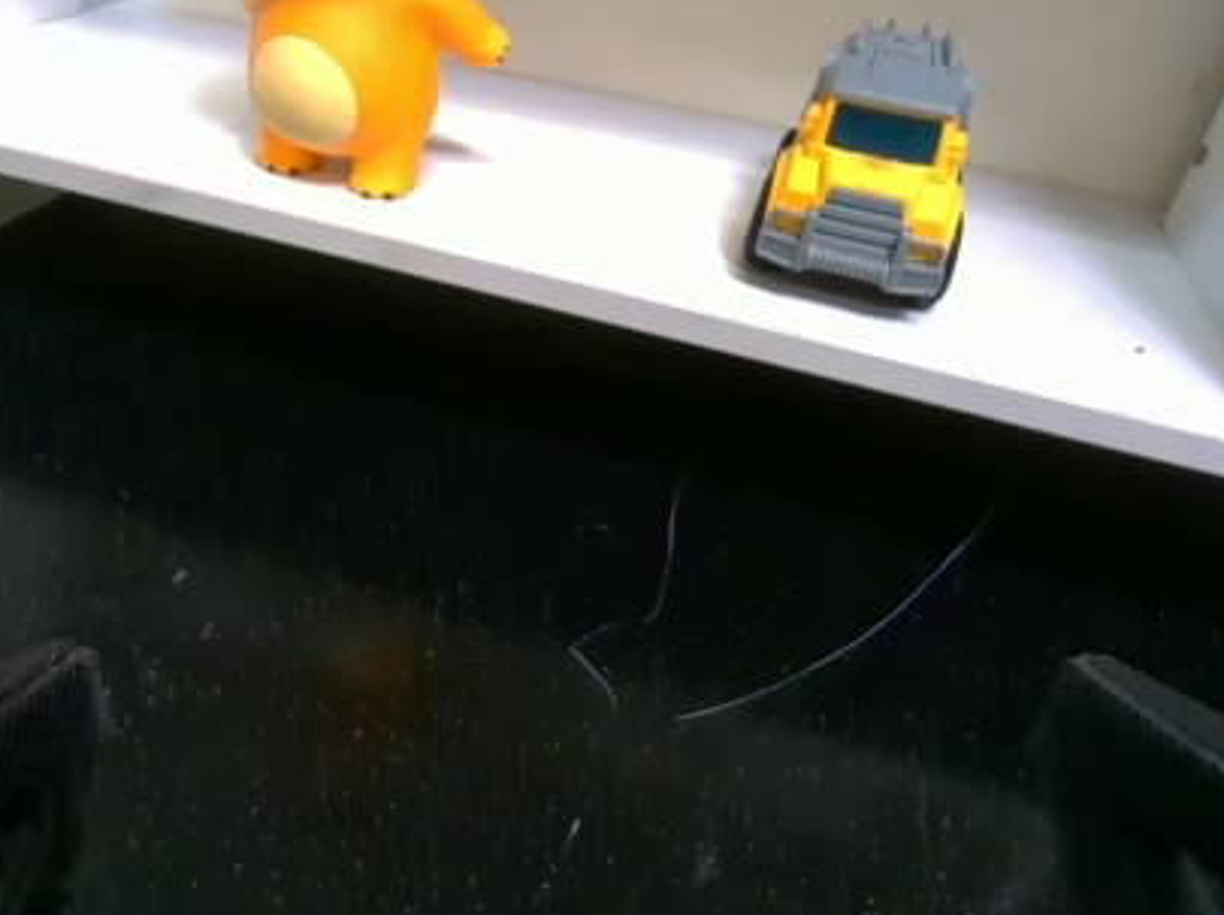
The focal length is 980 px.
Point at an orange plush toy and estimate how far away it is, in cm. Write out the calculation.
Position in the image: (358, 4)
Endpoints: (252, 43), (489, 12)
Size in the image = √((489 - 252)² + (43 - 12)²) = 239 px
Real size ≈ 7.8 cm
Depth = focal length × real size / size in the image = 980 × 7.8 / 239 = 32.0 cm
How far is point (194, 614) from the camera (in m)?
0.299
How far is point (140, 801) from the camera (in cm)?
24.6
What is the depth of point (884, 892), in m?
0.243
